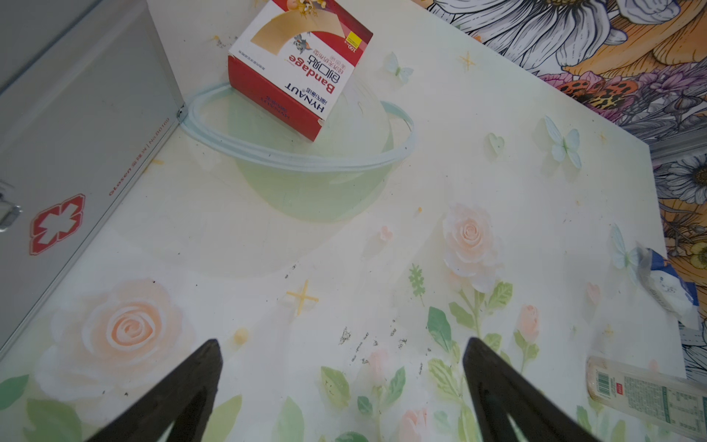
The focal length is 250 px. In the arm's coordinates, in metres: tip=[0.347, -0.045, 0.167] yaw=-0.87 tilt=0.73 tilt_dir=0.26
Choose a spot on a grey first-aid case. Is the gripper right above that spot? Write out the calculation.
Grey first-aid case: at (77, 153)
Going straight down, the gripper lands at: (288, 297)
Offset right in the picture ~ -0.136 m
Offset up in the picture ~ 0.093 m
Picture right, in the arm's axes = (cos(yaw), sin(yaw)) = (cos(-0.87), sin(-0.87)) = (0.645, -0.764)
Picture up, in the arm's axes = (-sin(yaw), cos(yaw)) = (0.764, 0.645)
Move = offset right * picture right + offset up * picture up = -0.136 * (0.645, -0.764) + 0.093 * (0.764, 0.645) = (-0.017, 0.164) m
New position = tip + move = (0.347, -0.045) + (-0.017, 0.164) = (0.330, 0.119) m
Distance to move = sqrt((-0.017)**2 + 0.164**2) = 0.165 m
Lined up (within 0.02 m)? 0.165 >= 0.02, so no
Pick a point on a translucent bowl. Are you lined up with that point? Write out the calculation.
Translucent bowl: at (405, 146)
Going straight down, the gripper lands at: (288, 297)
Offset right in the picture ~ 0.151 m
Offset up in the picture ~ 0.176 m
Picture right, in the arm's axes = (cos(yaw), sin(yaw)) = (cos(-0.87), sin(-0.87)) = (0.645, -0.764)
Picture up, in the arm's axes = (-sin(yaw), cos(yaw)) = (0.764, 0.645)
Move = offset right * picture right + offset up * picture up = 0.151 * (0.645, -0.764) + 0.176 * (0.764, 0.645) = (0.232, -0.002) m
New position = tip + move = (0.347, -0.045) + (0.232, -0.002) = (0.579, -0.047) m
Distance to move = sqrt(0.232**2 + (-0.002)**2) = 0.232 m
Lined up (within 0.02 m)? 0.232 >= 0.02, so no
